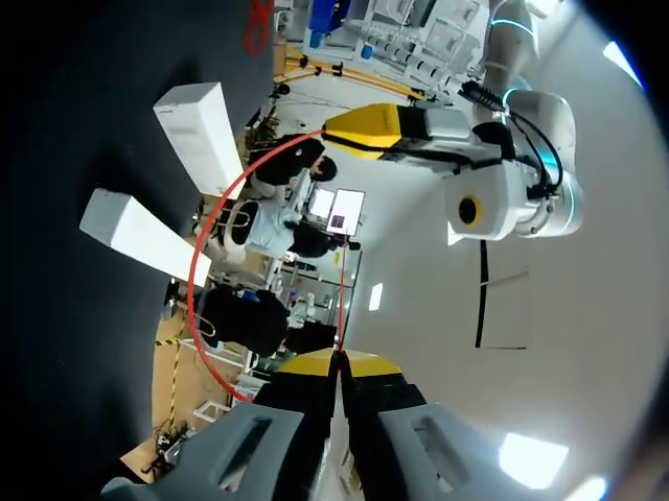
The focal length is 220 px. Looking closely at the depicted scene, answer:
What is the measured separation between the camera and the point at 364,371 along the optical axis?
0.257 ft

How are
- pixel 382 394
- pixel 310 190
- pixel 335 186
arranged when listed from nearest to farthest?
1. pixel 382 394
2. pixel 310 190
3. pixel 335 186

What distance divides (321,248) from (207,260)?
3.891 feet

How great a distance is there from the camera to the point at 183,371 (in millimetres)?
1621

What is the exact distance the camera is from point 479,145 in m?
0.12

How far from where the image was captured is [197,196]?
1.457 feet

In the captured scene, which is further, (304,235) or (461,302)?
(461,302)

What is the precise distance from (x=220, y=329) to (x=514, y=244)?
235.9 centimetres

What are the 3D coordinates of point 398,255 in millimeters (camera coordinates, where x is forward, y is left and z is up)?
(4280, -1169, -2)

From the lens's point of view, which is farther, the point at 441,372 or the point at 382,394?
the point at 441,372

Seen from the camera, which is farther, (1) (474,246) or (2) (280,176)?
(1) (474,246)

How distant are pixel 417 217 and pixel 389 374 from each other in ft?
13.31

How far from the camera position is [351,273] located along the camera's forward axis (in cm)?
630.7

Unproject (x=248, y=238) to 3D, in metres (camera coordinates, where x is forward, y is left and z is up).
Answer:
(1.324, 0.586, 0.106)

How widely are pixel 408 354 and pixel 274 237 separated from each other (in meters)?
2.48

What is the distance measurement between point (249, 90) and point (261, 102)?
121 millimetres

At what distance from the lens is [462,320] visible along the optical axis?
1924 mm

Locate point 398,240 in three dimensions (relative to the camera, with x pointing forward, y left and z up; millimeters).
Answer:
(4495, -1230, 304)

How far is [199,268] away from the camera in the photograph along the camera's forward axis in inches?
14.44

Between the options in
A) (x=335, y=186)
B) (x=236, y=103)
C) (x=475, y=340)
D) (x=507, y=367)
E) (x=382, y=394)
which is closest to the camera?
(x=382, y=394)

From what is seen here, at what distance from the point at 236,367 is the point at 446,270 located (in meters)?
4.26

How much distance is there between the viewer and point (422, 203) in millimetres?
3703

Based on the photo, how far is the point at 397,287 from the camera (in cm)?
390.3
